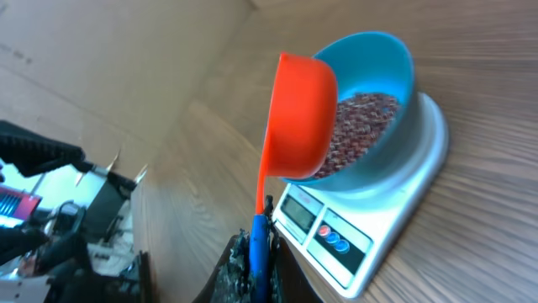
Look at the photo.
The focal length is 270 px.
Prompt: If the image were flipped top to bottom before planning, on which side, left or right, would the blue bowl at x=368, y=59 appear?
Response: Right

Prompt: Would the blue bowl at x=368, y=59 have to move leftward in the picture to reach its centre?
Response: Yes

